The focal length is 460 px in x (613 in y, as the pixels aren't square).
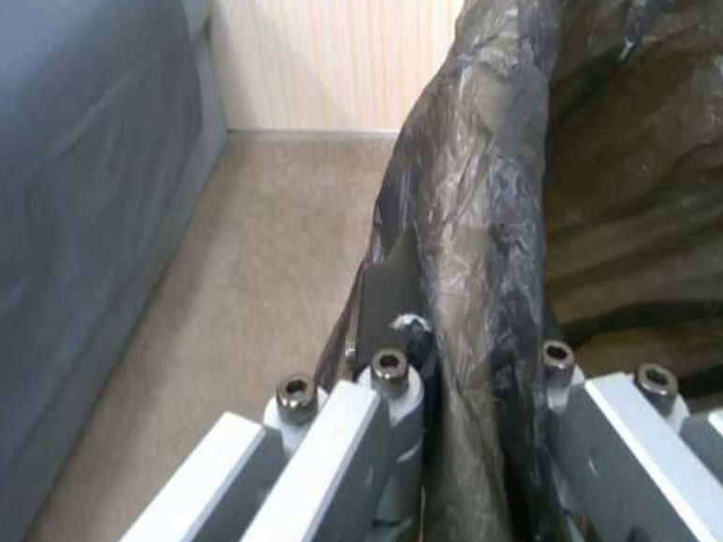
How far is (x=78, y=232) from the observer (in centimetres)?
44.6

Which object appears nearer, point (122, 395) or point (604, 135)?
point (604, 135)

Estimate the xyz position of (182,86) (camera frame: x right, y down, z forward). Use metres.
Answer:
(-0.239, -0.186, 0.627)

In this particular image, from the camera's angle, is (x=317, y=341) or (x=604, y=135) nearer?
(x=604, y=135)

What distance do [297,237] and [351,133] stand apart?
0.224 metres

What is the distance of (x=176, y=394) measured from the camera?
56.1cm

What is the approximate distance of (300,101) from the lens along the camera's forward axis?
32.73 inches

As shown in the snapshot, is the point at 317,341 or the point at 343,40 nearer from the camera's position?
the point at 317,341

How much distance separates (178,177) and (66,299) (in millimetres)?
223

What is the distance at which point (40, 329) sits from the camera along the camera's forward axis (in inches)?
16.00

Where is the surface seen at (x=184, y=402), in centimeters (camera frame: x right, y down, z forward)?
(-20.6, 11.6, 55.3)

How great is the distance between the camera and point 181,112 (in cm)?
62.8

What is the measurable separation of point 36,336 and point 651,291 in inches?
17.79

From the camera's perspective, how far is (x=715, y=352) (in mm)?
201

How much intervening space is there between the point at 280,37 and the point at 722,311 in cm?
71.6

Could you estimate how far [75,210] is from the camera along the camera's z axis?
17.39 inches

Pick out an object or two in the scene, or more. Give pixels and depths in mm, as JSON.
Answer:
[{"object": "dark bag", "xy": [663, 132], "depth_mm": 191}]

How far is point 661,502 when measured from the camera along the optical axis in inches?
2.71
